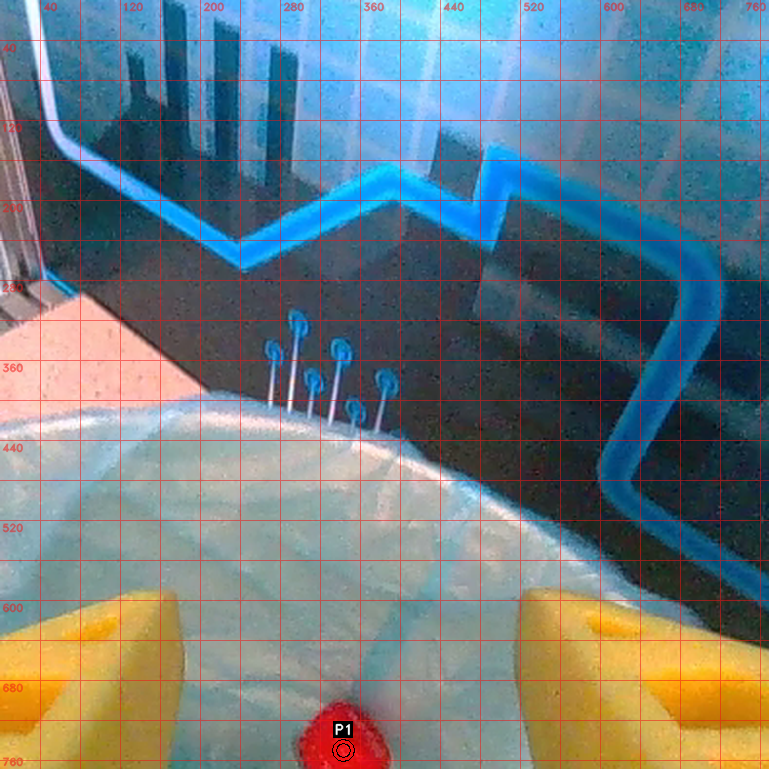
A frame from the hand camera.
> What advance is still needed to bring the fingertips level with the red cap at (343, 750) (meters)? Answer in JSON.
{"estimate_m": 0.101}
